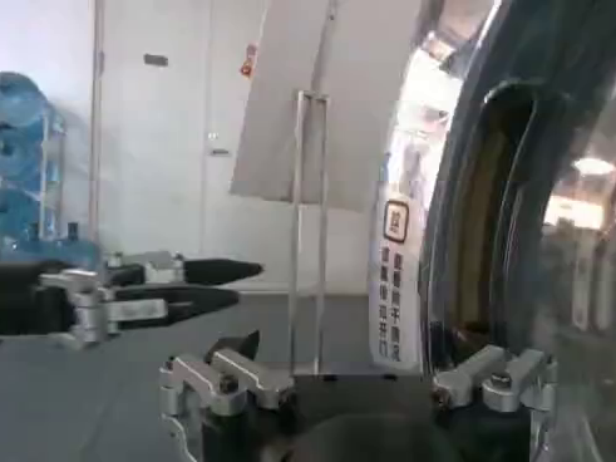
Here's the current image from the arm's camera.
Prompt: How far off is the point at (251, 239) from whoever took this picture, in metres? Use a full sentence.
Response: Along the camera's viewing axis, the point at (251, 239) is 2.90 m out.

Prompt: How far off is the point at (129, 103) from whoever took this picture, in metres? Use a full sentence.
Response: Along the camera's viewing axis, the point at (129, 103) is 2.69 m out.

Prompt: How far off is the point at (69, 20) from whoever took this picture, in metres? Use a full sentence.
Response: Along the camera's viewing axis, the point at (69, 20) is 2.56 m out.

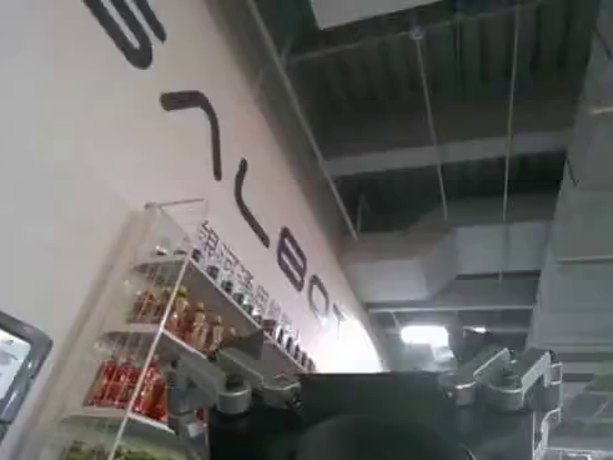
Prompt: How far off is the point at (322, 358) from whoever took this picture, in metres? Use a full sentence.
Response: Along the camera's viewing axis, the point at (322, 358) is 4.53 m out.

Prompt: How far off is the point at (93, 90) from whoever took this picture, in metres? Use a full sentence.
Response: Along the camera's viewing axis, the point at (93, 90) is 2.02 m out.

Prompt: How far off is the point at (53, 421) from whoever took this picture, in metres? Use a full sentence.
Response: Along the camera's viewing axis, the point at (53, 421) is 1.65 m out.

